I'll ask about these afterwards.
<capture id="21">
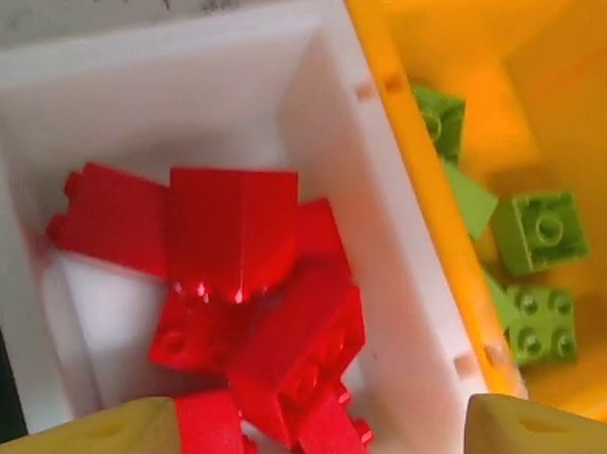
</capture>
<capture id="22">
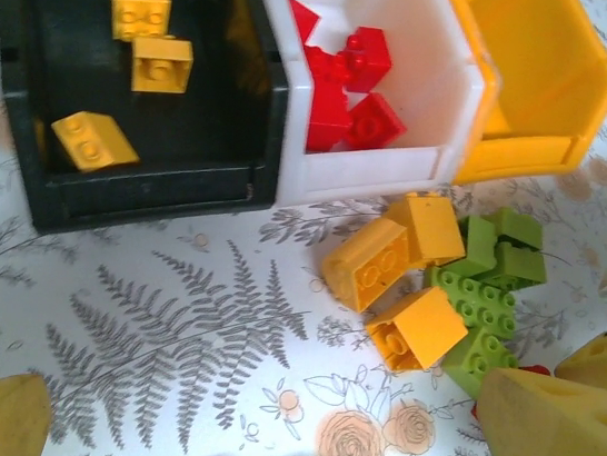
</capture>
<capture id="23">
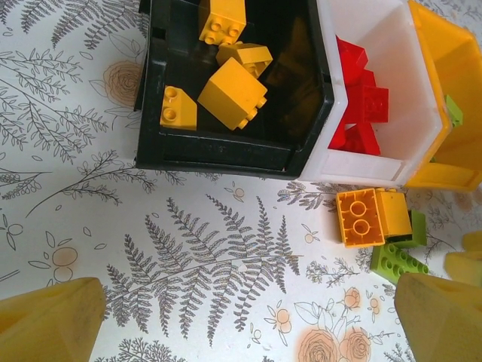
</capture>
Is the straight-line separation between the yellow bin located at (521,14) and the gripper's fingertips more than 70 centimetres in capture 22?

Nope

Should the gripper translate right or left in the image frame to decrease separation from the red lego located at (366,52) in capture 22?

Right

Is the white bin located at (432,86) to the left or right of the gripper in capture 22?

Right

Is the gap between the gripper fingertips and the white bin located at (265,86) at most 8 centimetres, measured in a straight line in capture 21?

Nope

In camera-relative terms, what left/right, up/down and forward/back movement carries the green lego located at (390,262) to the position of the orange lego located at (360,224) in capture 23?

Left by 3.3 centimetres / up by 3.7 centimetres / back by 1.3 centimetres

